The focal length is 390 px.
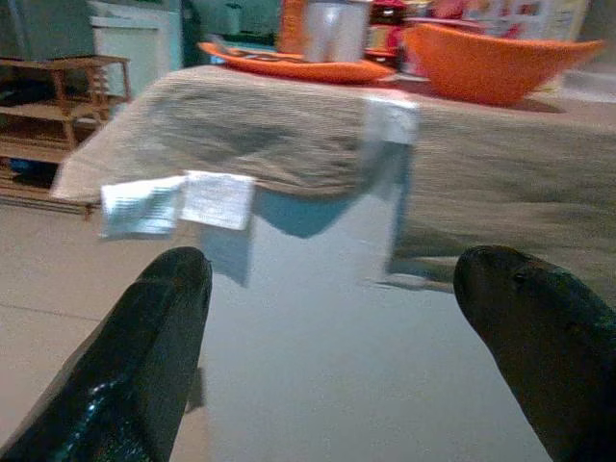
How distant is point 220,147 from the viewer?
0.390 metres

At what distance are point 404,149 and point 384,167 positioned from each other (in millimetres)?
27

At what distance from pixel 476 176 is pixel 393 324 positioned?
0.215 m

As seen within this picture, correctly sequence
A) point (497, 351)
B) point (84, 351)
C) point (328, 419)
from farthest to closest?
point (328, 419) → point (497, 351) → point (84, 351)

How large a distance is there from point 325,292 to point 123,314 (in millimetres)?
422

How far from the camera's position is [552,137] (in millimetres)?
359

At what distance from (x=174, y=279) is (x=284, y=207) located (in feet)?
1.167

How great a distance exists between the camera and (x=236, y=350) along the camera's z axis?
0.544m

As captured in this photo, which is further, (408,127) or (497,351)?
(408,127)

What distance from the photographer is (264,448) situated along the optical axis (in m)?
0.641

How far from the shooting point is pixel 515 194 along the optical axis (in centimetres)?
38.4

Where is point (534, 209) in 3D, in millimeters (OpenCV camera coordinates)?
(229, -18, 390)

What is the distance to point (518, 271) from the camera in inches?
3.12

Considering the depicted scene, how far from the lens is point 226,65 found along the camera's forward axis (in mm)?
442

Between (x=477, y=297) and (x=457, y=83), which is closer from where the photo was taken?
(x=477, y=297)

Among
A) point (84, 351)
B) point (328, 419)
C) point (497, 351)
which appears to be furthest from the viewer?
point (328, 419)

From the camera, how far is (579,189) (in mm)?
377

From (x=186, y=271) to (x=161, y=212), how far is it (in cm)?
33.2

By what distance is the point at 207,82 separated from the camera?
0.364 metres

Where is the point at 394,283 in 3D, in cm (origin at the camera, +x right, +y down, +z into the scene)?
(10.5, 6.6, 46.6)

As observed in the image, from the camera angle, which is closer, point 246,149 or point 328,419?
point 246,149

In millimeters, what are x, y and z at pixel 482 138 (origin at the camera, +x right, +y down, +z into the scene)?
(164, -83, 362)
